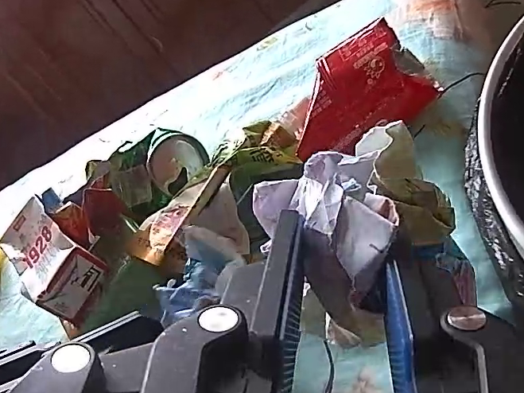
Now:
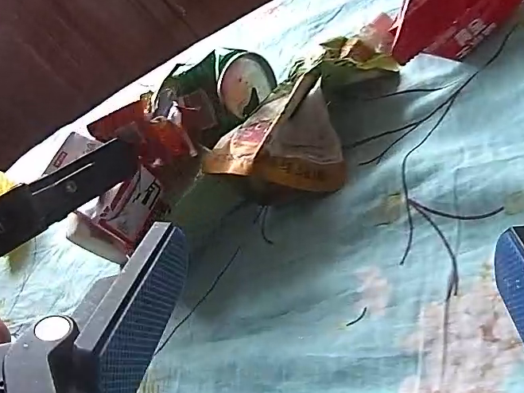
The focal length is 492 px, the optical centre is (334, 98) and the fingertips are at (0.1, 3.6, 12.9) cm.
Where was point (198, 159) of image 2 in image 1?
[126, 240]
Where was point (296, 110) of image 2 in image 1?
[208, 205]
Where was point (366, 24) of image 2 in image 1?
[288, 108]
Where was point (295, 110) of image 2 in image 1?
[206, 205]
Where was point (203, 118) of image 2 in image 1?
[139, 192]
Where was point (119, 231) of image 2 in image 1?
[57, 311]
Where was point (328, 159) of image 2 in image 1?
[236, 251]
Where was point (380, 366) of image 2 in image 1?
out of view
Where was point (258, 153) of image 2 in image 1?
[168, 245]
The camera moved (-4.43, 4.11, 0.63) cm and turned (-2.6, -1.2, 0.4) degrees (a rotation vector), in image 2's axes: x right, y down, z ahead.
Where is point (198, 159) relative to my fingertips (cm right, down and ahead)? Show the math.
In image 1: (126, 240)
Lens distortion: too large to triangulate
Estimated depth ≈ 27.6 cm
Right of the camera ≈ -7.9 cm
Down from the camera ≈ 3.5 cm
From the fingertips = (right, down, depth) - fingertips = (-7.9, 3.5, 27.6) - (0.1, 3.6, 12.9) = (-8.0, -0.1, 14.7) cm
Is that point where the fingertips would close? no
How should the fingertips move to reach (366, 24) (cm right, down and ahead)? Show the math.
In image 1: (288, 108)
Lens distortion: small
With the camera's turn undone = (288, 108) rotated by (2.6, 1.2, -0.4) degrees = (298, 86)
Shift in x = 298 - 366 = -68 px
Pixels from centre = 298 - 334 = -36 px
Depth = (focal length × move right - pixels from centre × move ahead) / shift = (492 × (-4.43) - (-36) × 0.63) / (-68) = (-2179.56 - (-22.68)) / (-68) = -2156.88 / (-68) = 31.7 cm
Right of the camera = (x - centre x) × depth / focal length = (366 - 334) × 31.7 / 492 = 2.1 cm
Down from the camera = (y - centre y) × depth / focal length = (24 - 98) × 31.7 / 492 = -4.8 cm
From the fingertips = (right, down, depth) - fingertips = (2.1, -4.8, 31.7) - (0.1, 3.6, 12.9) = (2.0, -8.4, 18.8) cm
Is that point where the fingertips would close? no
